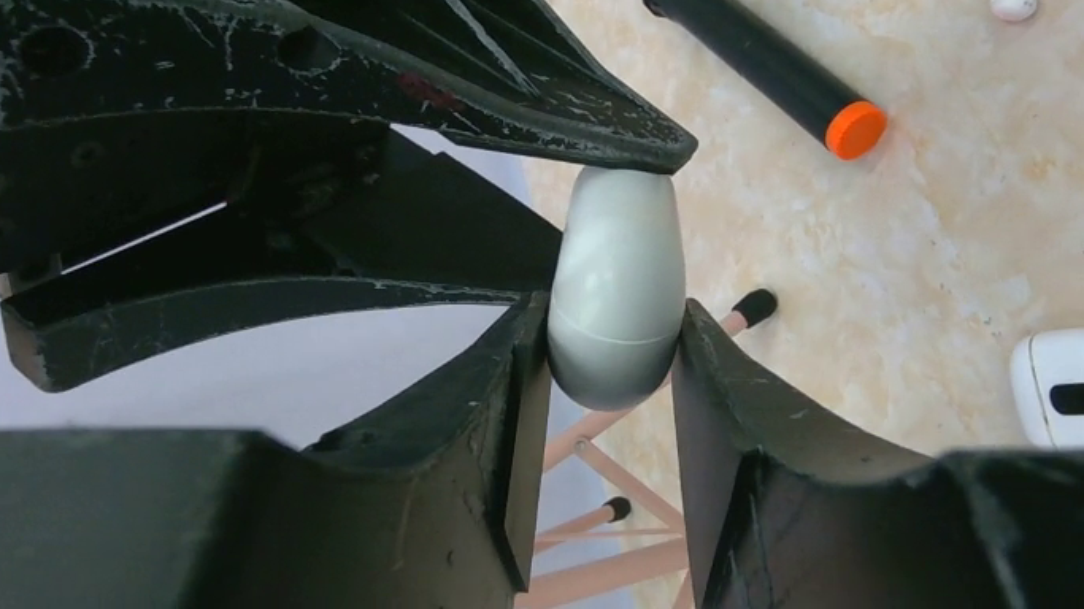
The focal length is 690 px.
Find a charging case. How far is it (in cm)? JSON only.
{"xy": [616, 292], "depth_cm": 11.4}
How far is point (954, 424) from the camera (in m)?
0.336
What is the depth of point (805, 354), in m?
0.425
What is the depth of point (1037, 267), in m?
0.300
